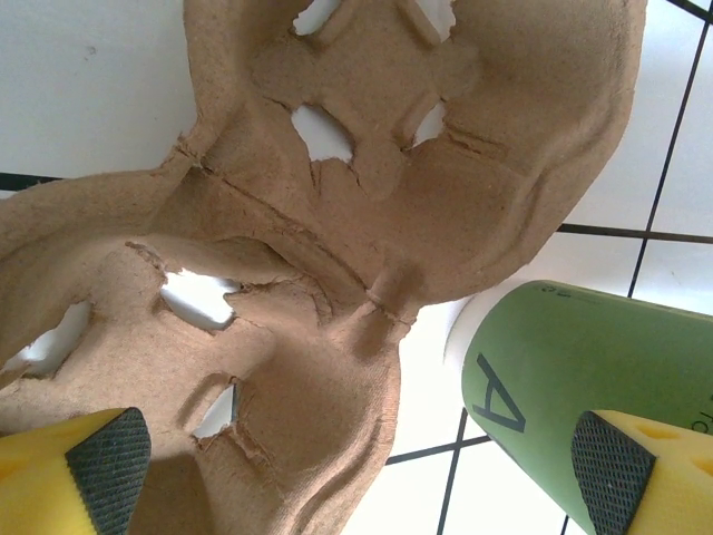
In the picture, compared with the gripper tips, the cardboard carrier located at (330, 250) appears higher.
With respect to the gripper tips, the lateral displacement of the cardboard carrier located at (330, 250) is 0.6 cm to the left.
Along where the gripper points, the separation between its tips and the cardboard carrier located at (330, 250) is 1.4 cm.
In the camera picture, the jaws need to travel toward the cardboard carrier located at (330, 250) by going up.
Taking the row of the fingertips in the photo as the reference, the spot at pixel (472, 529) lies below it.
